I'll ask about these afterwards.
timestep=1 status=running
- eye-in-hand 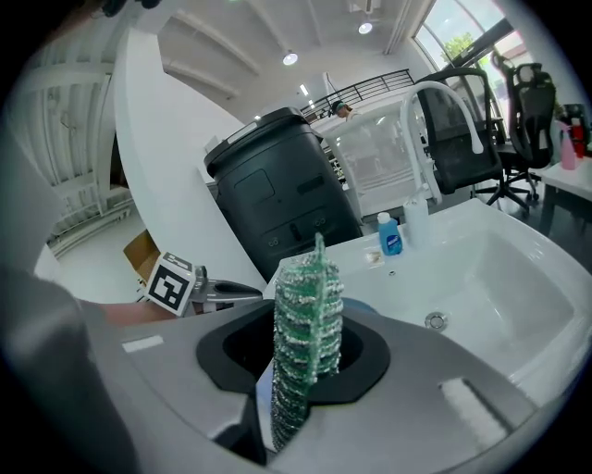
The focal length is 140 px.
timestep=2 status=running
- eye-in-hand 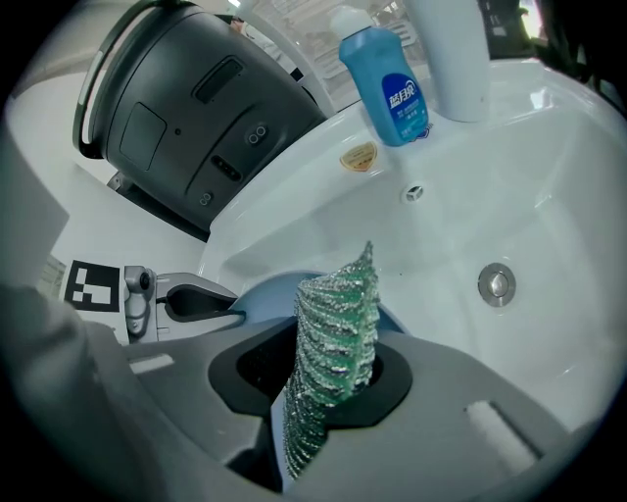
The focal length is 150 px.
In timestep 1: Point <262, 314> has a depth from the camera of 8cm.
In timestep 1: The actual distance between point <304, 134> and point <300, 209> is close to 32cm.
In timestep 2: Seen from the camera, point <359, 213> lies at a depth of 14cm.
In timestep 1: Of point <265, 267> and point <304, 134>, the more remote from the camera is point <265, 267>.
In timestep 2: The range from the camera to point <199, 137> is 25cm.
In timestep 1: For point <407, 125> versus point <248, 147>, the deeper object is point <248, 147>.
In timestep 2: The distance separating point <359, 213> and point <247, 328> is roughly 13cm.
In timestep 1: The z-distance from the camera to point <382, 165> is 59cm.
